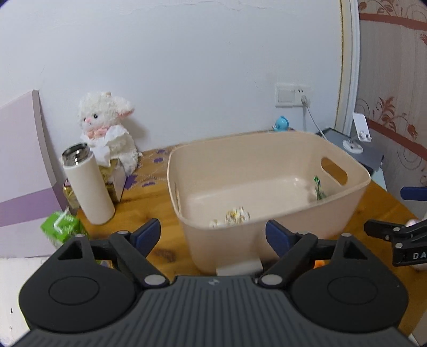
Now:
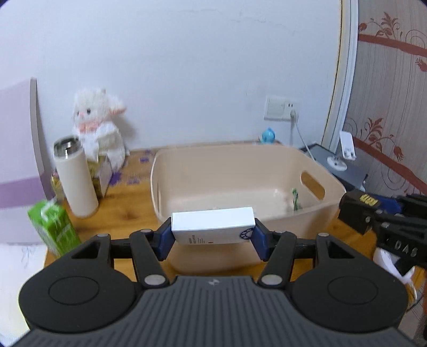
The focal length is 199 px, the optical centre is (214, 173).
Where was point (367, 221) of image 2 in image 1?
moved
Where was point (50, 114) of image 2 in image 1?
[57, 124]
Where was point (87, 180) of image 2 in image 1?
[100, 186]
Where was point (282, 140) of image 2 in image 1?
[295, 126]
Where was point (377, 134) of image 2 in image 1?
[389, 114]
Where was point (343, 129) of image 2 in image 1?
[355, 111]
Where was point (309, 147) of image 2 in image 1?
[323, 131]
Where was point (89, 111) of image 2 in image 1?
[95, 116]
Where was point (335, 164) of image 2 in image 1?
[351, 147]
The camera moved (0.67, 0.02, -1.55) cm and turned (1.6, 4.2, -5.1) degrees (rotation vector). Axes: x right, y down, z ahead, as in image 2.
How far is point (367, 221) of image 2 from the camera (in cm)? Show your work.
Same point in image 1: it moved, so can't triangulate
Estimated depth ≈ 14.5 cm
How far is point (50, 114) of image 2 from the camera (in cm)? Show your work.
Same point in image 1: (57, 124)
Lens distortion: too large to triangulate
Estimated depth ≈ 44.6 cm
